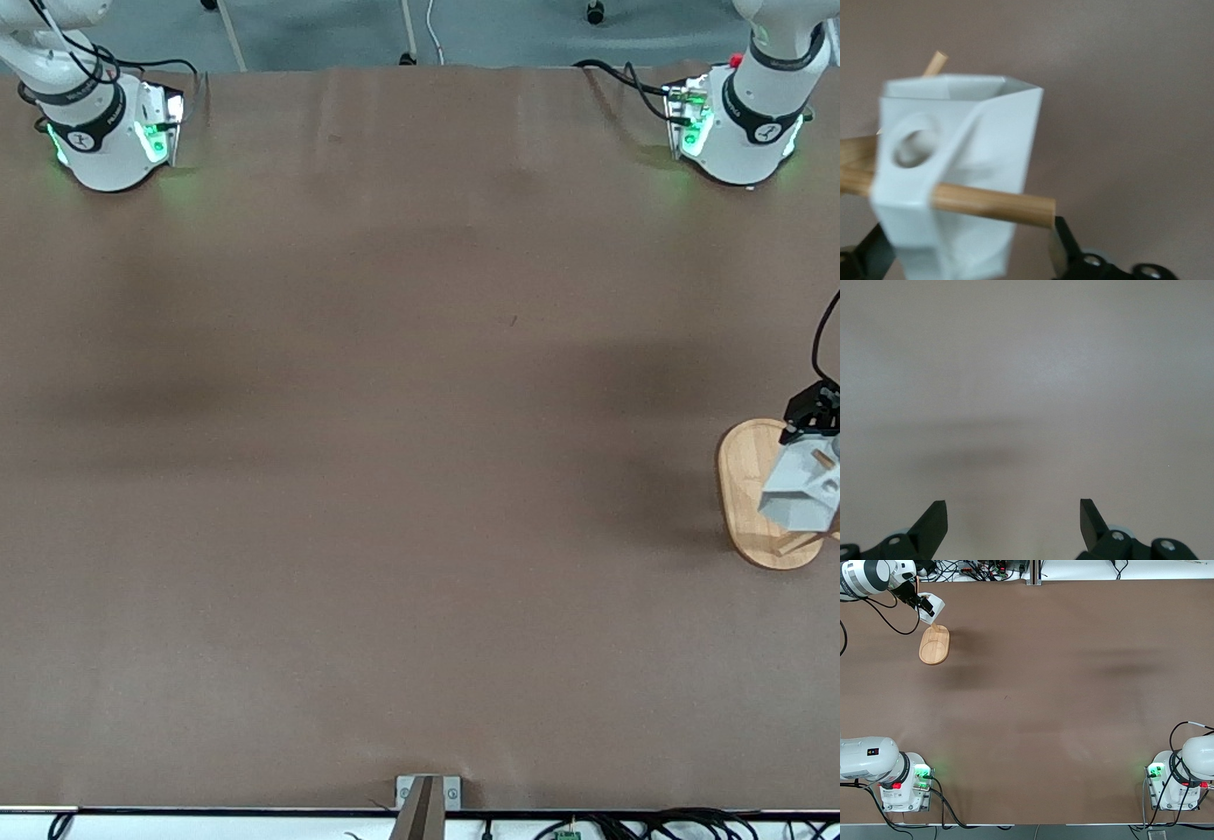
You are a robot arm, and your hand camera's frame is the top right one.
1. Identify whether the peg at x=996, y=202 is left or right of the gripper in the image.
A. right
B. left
A.
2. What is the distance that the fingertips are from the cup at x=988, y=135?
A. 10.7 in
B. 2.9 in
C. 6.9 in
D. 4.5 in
B.
